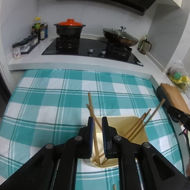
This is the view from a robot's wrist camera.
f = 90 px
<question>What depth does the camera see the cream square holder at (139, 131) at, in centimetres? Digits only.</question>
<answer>22.7</answer>
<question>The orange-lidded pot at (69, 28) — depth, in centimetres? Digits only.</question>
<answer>53.1</answer>
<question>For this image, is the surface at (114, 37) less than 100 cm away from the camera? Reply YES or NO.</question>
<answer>YES</answer>
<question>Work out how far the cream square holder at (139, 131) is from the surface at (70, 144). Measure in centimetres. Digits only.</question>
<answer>22.3</answer>
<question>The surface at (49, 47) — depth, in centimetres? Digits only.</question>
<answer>58.6</answer>
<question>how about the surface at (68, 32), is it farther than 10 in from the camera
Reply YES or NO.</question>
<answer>YES</answer>
